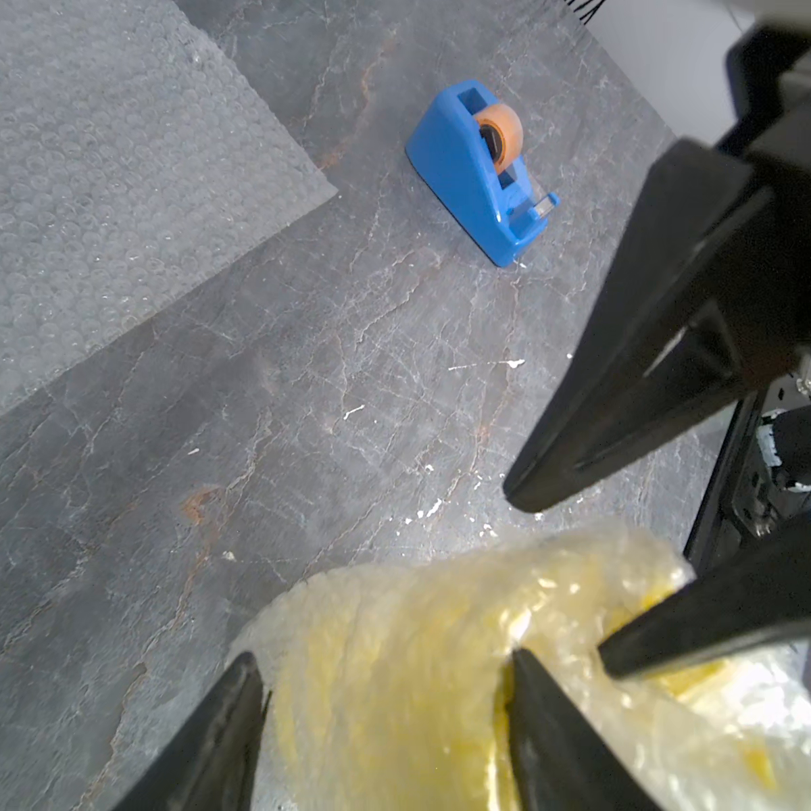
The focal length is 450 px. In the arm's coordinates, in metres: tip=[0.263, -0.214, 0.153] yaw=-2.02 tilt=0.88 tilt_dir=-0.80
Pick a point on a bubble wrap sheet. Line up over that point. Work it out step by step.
Bubble wrap sheet: pixel (9, 167)
Spot straight below the gripper: (268, 619)
Offset right in the image ≈ -0.149 m
Offset up in the image ≈ 0.207 m
Image right, in the arm's axes = (cos(yaw), sin(yaw)) = (cos(-2.02), sin(-2.02)) = (-0.434, -0.901)
Image up, in the arm's axes = (-sin(yaw), cos(yaw)) = (0.901, -0.434)
Move = offset right × image right + offset up × image up = -0.149 × (-0.434, -0.901) + 0.207 × (0.901, -0.434) = (0.251, 0.044) m
Target = tip + move = (0.263, -0.214) + (0.251, 0.044) = (0.514, -0.170) m
Length of the move = √(0.251² + 0.044²) = 0.255 m
Lined up before the move (within 0.02 m)? 0.255 ≥ 0.02, so no
